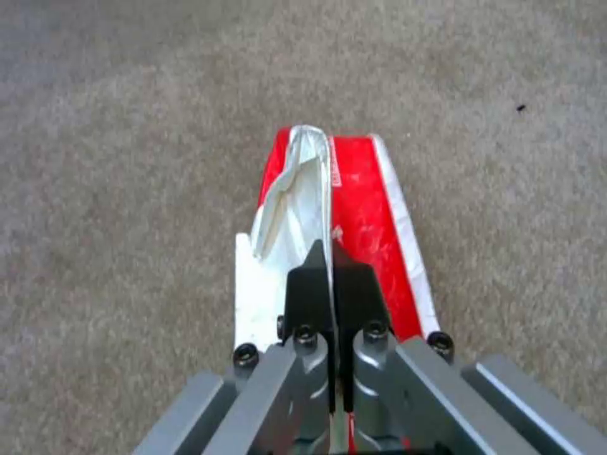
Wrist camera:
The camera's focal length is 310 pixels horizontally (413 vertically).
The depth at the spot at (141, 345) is 151 millimeters.
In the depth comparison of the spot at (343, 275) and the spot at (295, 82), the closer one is the spot at (343, 275).
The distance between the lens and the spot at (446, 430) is 62 millimeters.
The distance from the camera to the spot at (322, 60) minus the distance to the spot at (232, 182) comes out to 53 millimeters.
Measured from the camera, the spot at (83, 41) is 266 millimeters away.
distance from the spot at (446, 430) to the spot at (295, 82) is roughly 209 millimeters
